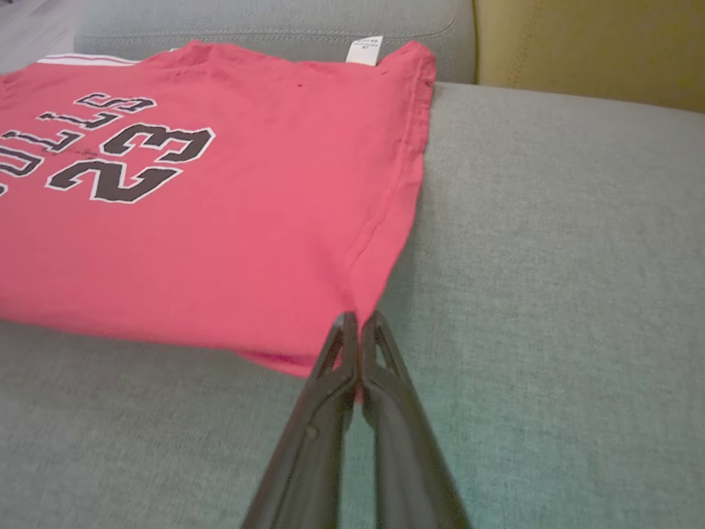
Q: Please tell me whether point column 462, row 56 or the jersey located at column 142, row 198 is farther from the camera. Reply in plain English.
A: Looking at point column 462, row 56 and the jersey located at column 142, row 198, the one further back is point column 462, row 56.
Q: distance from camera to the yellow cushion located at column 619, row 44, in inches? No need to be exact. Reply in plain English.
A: From where the picture was taken, the yellow cushion located at column 619, row 44 is about 14 inches away.
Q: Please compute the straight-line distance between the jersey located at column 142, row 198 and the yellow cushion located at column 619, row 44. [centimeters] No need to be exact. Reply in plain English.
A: The jersey located at column 142, row 198 and the yellow cushion located at column 619, row 44 sit about 44 centimeters from each other.
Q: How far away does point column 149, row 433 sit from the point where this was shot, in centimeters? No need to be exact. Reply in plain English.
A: The camera sees point column 149, row 433 at a depth of 15 centimeters.
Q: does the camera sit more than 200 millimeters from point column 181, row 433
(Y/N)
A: N.
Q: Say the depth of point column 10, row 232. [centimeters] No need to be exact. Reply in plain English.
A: Point column 10, row 232 appears at a camera distance of 19 centimeters.
